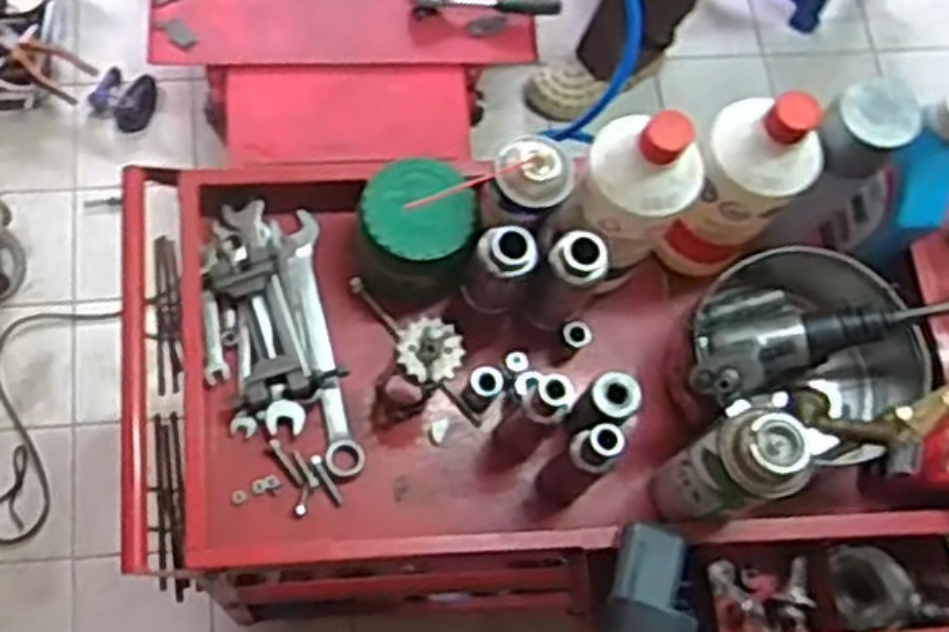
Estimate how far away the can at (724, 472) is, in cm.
80.4
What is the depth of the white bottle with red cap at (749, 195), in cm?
86.0
